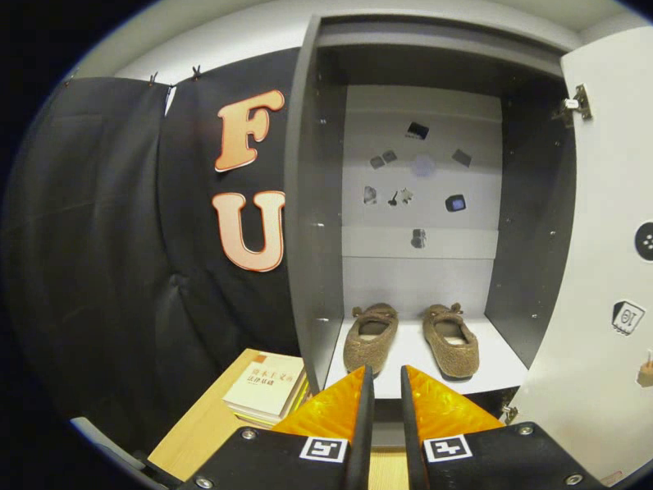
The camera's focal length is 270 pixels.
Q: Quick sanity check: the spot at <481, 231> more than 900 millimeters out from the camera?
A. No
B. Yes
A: A
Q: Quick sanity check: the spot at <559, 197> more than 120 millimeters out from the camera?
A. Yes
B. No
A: A
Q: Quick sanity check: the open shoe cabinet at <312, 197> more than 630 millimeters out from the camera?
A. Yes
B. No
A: B
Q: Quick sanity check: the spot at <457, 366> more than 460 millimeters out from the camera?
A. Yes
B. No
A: B
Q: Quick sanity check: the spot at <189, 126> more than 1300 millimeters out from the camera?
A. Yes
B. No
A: B
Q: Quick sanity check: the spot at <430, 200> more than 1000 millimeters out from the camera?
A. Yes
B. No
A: B
